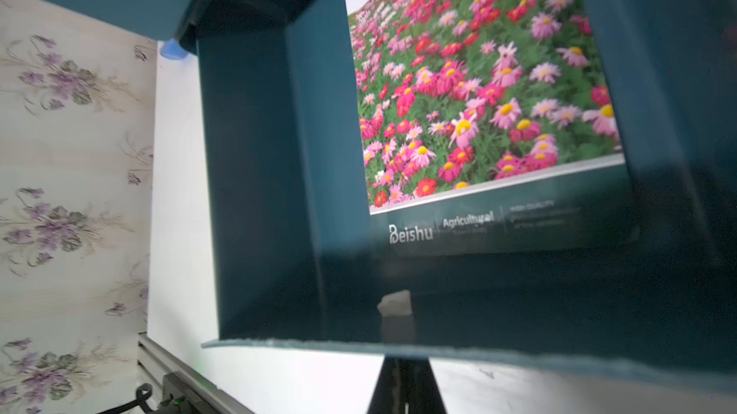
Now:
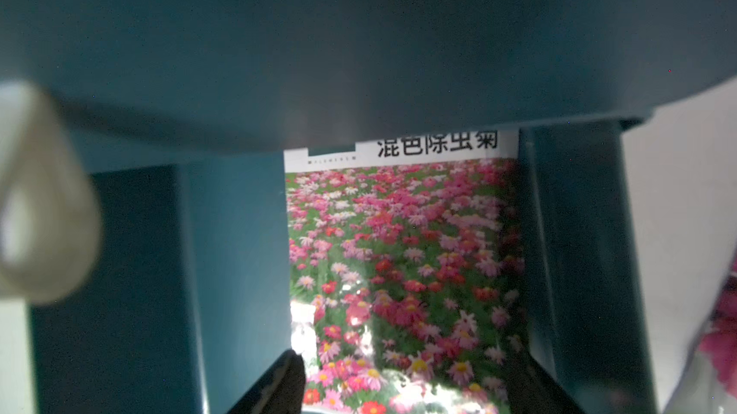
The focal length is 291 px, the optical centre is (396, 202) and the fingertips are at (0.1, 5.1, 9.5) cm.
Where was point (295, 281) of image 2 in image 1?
[361, 102]
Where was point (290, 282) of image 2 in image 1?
[358, 104]
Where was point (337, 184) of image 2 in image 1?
out of view
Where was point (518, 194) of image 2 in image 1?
out of view
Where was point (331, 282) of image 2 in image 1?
[384, 86]
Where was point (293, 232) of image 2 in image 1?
[357, 63]
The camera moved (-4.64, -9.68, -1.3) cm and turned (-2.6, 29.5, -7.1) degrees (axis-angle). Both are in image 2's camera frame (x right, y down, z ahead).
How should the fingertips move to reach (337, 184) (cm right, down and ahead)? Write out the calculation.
In image 1: out of view, so can't triangulate
Depth by eye ≈ 14.2 cm
Right of the camera = (x − centre x) × depth / focal length = (337 − 396) × 14.2 / 291 = -2.9 cm
Down from the camera = (y − centre y) × depth / focal length = (184 − 202) × 14.2 / 291 = -0.9 cm
From the fingertips = (right, down, depth) − fingertips = (-2.9, -0.9, 14.2) − (0.1, 5.1, 9.5) = (-3.0, -6.0, 4.7) cm
If I closed now, would that point be between the fingertips? no
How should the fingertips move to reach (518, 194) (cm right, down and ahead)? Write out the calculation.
In image 1: out of view, so can't triangulate
Depth by eye ≈ 12.9 cm
Right of the camera = (x − centre x) × depth / focal length = (518 − 396) × 12.9 / 291 = 5.4 cm
Down from the camera = (y − centre y) × depth / focal length = (194 − 202) × 12.9 / 291 = -0.4 cm
From the fingertips = (right, down, depth) − fingertips = (5.4, -0.4, 12.9) − (0.1, 5.1, 9.5) = (5.3, -5.5, 3.4) cm
If I closed now, would that point be between the fingertips? no
